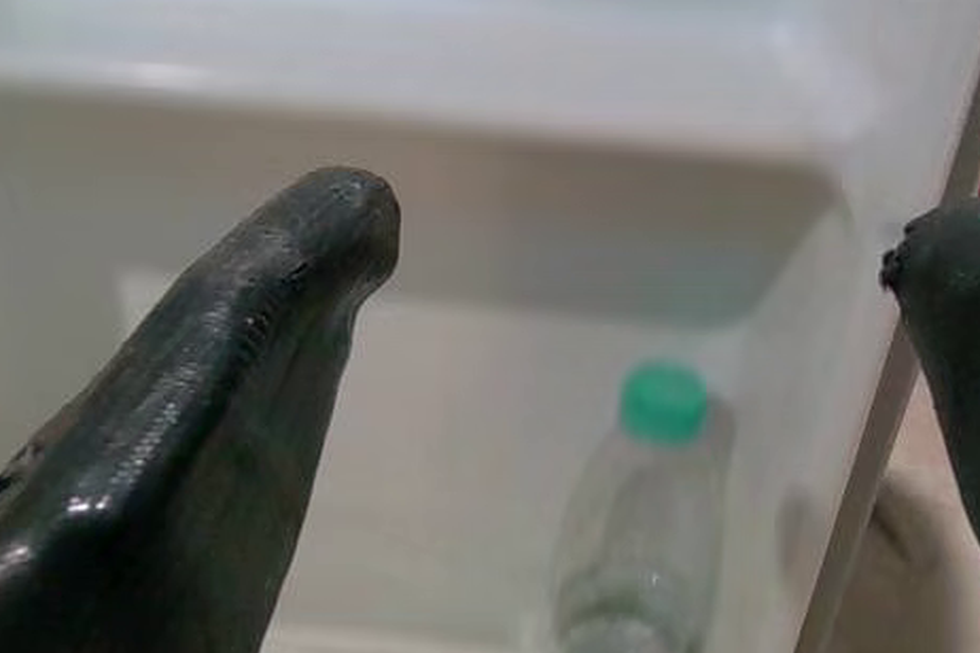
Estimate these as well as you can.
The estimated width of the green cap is 3.0 centimeters.
